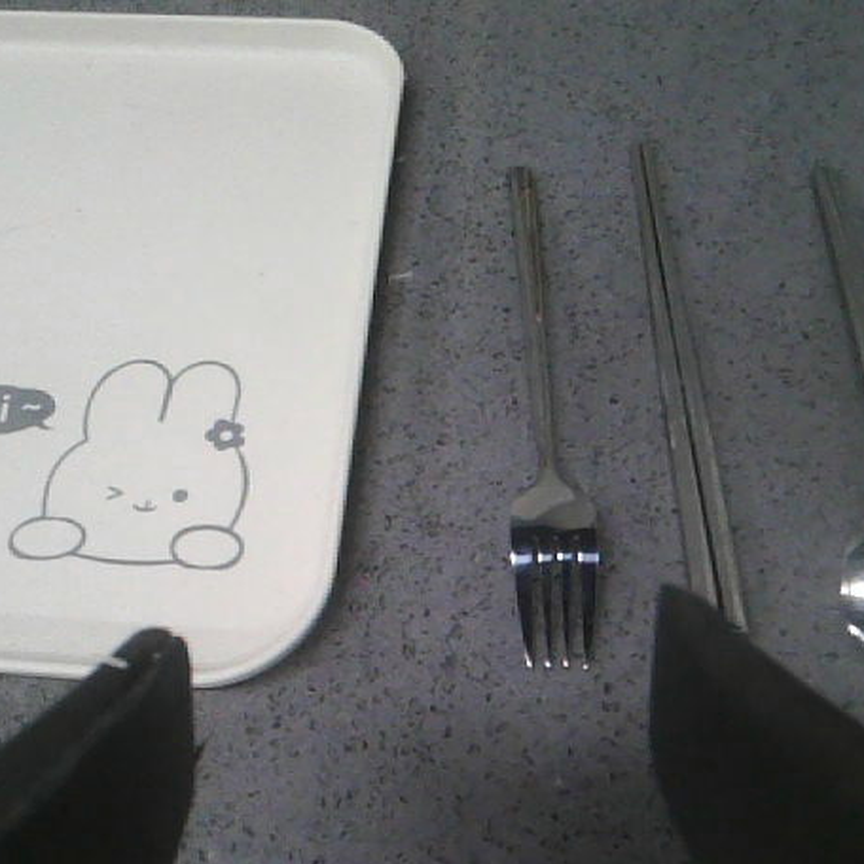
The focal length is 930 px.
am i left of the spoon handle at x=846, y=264 yes
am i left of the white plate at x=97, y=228 no
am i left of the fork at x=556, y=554 yes
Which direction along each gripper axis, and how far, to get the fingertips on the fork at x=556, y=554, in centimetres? right: 3.7 centimetres; down: 5.3 centimetres; forward: 13.5 centimetres
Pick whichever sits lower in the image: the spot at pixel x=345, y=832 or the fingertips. the spot at pixel x=345, y=832
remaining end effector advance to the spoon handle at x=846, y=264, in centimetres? roughly 21.4 centimetres
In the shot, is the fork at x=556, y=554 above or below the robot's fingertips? above
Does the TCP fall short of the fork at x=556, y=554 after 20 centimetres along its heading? no
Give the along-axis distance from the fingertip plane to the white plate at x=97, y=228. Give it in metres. roughly 0.240 metres
